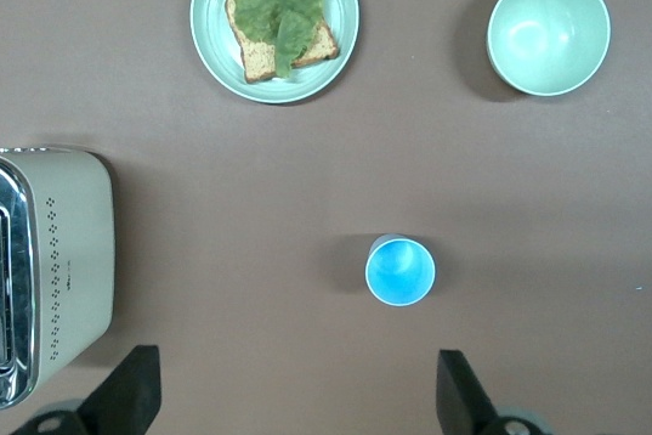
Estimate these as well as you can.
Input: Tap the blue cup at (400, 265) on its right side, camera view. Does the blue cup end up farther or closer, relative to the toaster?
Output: closer
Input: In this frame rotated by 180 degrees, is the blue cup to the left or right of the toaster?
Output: left
